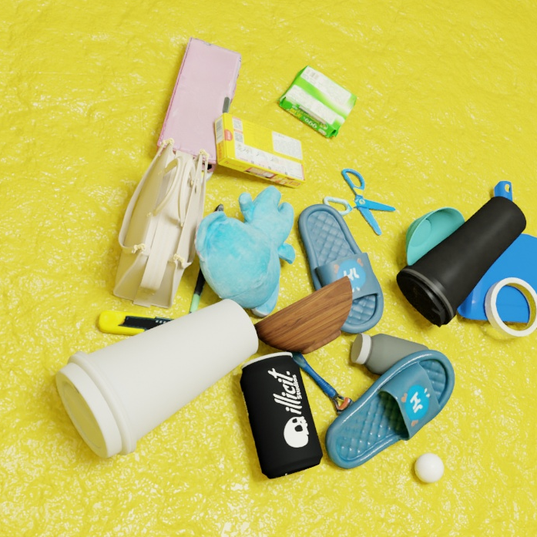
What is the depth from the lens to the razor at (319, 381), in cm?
98.3
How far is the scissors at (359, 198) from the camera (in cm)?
113.2
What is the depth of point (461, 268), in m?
1.03
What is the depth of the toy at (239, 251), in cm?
97.5
